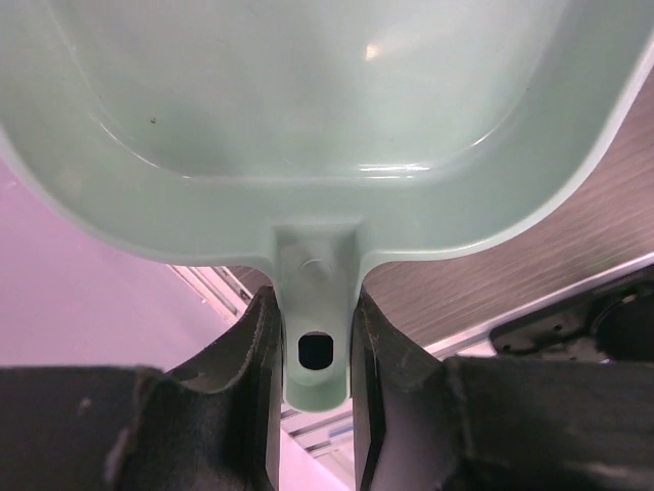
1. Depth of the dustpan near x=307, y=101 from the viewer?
11.4 cm.
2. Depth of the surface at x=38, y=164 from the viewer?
9.0 cm.
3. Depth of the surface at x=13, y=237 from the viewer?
24.6 cm.
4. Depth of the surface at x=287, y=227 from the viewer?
11.4 cm.
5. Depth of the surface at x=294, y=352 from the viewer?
12.7 cm.
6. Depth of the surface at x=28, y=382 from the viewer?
3.3 cm.
